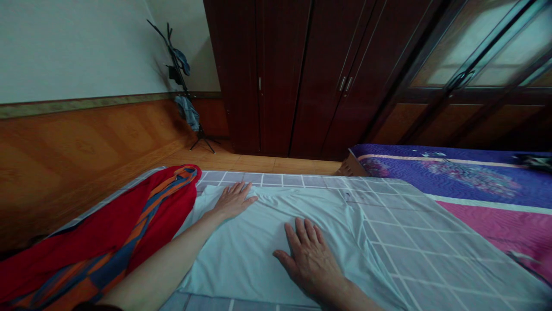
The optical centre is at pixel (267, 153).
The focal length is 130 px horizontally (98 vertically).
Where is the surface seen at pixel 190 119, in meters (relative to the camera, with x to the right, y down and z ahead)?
(-0.886, -0.514, 1.555)

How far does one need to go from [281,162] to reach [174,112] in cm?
160.8

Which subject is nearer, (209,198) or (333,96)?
(209,198)

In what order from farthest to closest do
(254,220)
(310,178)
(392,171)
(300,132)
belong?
(300,132) → (392,171) → (310,178) → (254,220)

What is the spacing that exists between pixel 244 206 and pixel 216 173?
224 millimetres

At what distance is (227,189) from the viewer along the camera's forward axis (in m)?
0.426

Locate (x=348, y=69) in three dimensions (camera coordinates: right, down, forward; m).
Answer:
(0.621, -0.850, 1.022)

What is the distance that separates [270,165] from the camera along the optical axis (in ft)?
5.381

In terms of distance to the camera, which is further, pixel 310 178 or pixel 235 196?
pixel 310 178

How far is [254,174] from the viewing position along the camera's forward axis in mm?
520

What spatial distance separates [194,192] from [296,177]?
1.172 ft

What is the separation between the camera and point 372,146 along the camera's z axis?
1.103 meters

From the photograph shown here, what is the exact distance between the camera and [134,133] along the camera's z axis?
4.723 ft

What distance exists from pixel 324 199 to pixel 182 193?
1.446ft

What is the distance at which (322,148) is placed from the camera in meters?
1.601

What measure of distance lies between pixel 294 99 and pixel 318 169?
1.008 meters

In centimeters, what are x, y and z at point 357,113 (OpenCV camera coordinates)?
(84.4, -49.8, 125.4)

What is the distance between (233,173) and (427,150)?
140.2 cm

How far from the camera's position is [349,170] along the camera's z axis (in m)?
1.106

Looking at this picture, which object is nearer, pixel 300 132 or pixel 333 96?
pixel 333 96

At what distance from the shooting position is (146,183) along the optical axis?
401 millimetres

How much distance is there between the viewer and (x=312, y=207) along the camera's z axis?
376 millimetres

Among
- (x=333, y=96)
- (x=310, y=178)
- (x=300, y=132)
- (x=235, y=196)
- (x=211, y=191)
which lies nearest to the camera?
(x=235, y=196)
